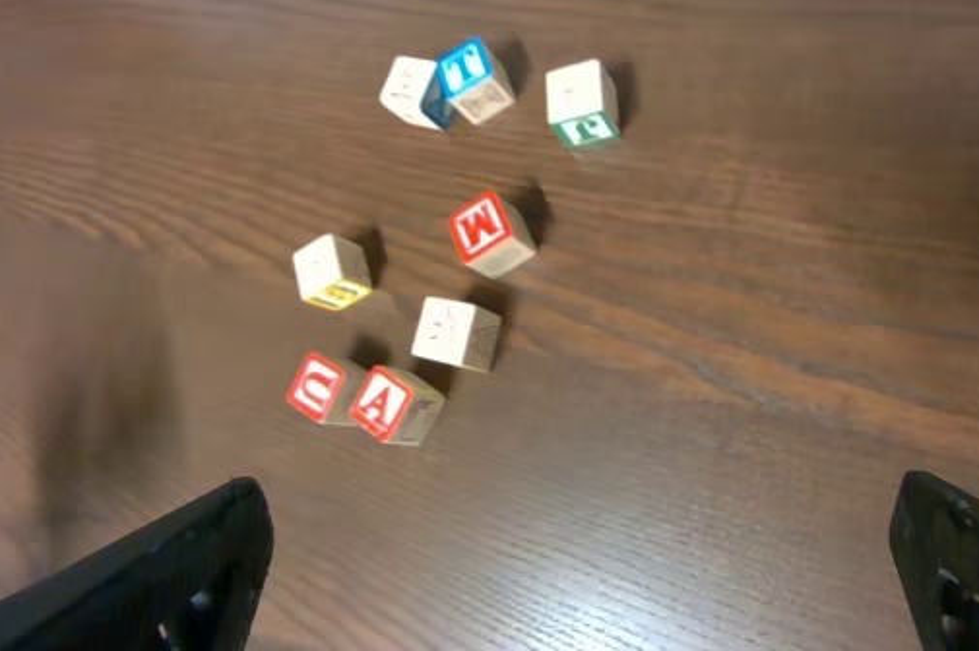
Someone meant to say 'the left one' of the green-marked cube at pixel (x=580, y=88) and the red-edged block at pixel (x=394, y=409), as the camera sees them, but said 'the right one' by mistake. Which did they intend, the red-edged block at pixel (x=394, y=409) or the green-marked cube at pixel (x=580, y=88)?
The red-edged block
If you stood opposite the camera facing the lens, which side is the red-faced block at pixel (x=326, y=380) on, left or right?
Right
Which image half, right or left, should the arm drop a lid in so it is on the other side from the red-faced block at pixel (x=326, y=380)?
Right
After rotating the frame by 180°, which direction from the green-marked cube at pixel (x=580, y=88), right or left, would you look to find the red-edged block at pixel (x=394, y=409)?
Right
